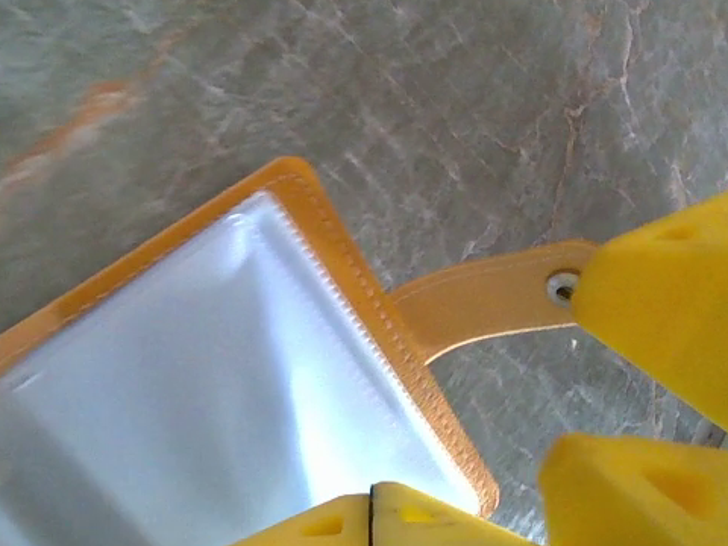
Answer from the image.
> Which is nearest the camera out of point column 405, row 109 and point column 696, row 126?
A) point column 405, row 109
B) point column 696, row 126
A
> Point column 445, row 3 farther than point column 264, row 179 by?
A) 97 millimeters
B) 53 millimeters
B
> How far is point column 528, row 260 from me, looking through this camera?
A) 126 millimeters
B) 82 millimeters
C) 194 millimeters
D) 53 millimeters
A
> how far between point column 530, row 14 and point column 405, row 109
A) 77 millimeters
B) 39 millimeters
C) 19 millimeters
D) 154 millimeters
A
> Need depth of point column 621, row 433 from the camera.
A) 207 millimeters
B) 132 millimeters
A
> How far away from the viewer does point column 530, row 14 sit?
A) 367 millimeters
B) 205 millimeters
B
